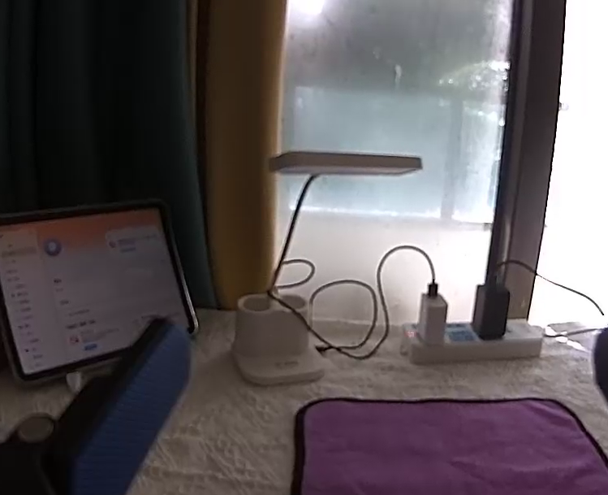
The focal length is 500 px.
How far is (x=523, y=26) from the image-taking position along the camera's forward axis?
68.0 cm

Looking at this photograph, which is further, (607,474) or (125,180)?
(125,180)

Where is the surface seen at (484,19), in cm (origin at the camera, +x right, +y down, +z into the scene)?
(28.5, -36.9, 70.8)

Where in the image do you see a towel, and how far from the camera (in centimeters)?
(465, 483), 39.2 centimeters

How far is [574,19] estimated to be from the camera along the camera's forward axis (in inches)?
26.41

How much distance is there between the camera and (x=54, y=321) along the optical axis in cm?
49.9

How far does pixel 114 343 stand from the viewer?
21.43 inches

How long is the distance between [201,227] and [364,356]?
27.0 centimetres

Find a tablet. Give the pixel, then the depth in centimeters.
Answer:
(88, 288), 53.6 centimeters

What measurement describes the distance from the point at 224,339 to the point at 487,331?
348 mm

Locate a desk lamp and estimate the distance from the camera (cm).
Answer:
[278, 336], 59.4 cm

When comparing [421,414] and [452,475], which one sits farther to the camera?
[421,414]

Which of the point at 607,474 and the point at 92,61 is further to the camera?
the point at 92,61

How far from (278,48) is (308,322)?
33.4cm

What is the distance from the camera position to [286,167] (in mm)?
398

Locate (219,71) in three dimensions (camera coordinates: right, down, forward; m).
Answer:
(-0.108, -0.209, 0.575)

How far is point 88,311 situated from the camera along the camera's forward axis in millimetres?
530

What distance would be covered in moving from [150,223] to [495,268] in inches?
22.28

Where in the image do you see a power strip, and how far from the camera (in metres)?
(473, 345), 0.614 metres

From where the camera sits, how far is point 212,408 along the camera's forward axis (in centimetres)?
50.1

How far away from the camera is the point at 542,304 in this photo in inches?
32.08
